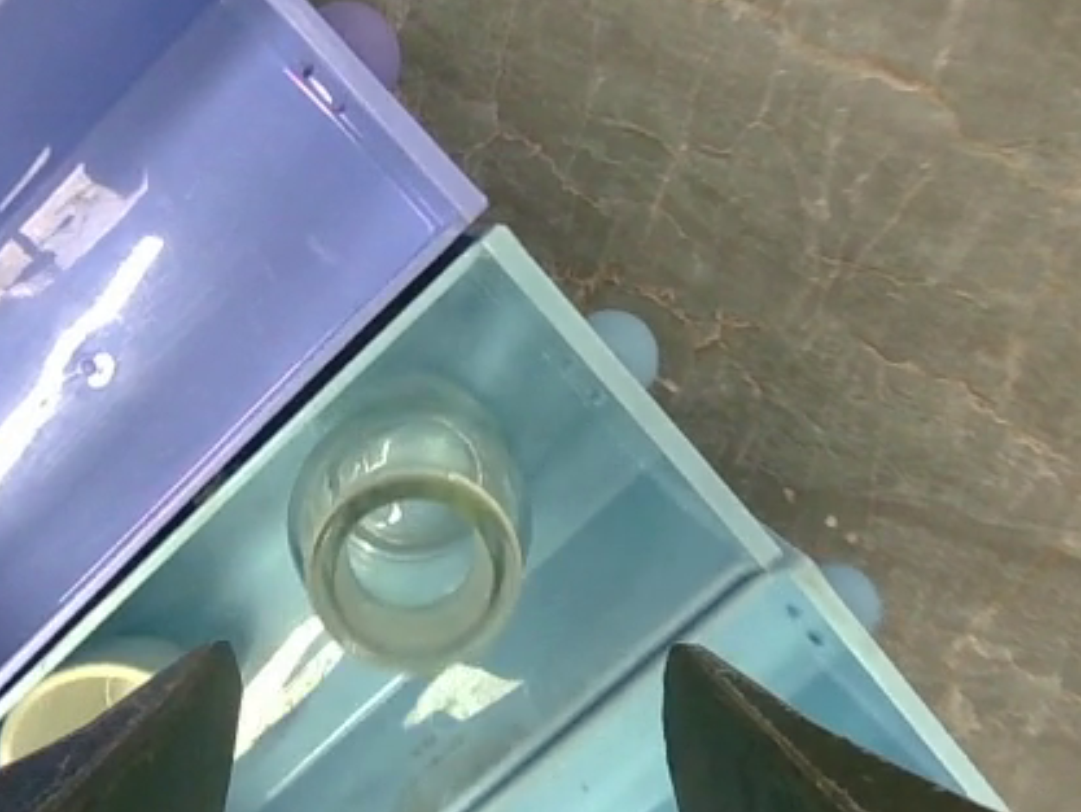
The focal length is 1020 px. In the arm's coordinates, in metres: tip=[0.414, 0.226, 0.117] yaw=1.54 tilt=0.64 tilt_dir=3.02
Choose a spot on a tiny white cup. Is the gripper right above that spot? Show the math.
Tiny white cup: pixel (102, 675)
Spot straight below the gripper: (443, 624)
Error right in the image ≈ -0.068 m
Error up in the image ≈ -0.022 m
Image right, in the arm's axes = (cos(yaw), sin(yaw)) = (cos(1.54), sin(1.54)) = (0.031, 1.000)
Image up, in the arm's axes = (-sin(yaw), cos(yaw)) = (-1.000, 0.031)
Move = error right × image right + error up × image up = -0.068 × (0.031, 1.000) + (-0.022) × (-1.000, 0.031) = (0.020, -0.069) m
New position = tip + move = (0.414, 0.226) + (0.020, -0.069) = (0.434, 0.157) m
Length of the move = √(0.020² + (-0.069)²) = 0.072 m
Lined up (within 0.02 m)? 0.072 ≥ 0.02, so no
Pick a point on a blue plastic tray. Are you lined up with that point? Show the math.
Blue plastic tray: pixel (143, 195)
Spot straight below the gripper: (443, 624)
Error right in the image ≈ -0.061 m
Error up in the image ≈ 0.076 m
Image right, in the arm's axes = (cos(yaw), sin(yaw)) = (cos(1.54), sin(1.54)) = (0.031, 1.000)
Image up, in the arm's axes = (-sin(yaw), cos(yaw)) = (-1.000, 0.031)
Move = error right × image right + error up × image up = -0.061 × (0.031, 1.000) + 0.076 × (-1.000, 0.031) = (-0.078, -0.059) m
New position = tip + move = (0.414, 0.226) + (-0.078, -0.059) = (0.336, 0.167) m
Length of the move = √((-0.078)² + (-0.059)²) = 0.098 m
Lined up (within 0.02 m)? 0.098 ≥ 0.02, so no
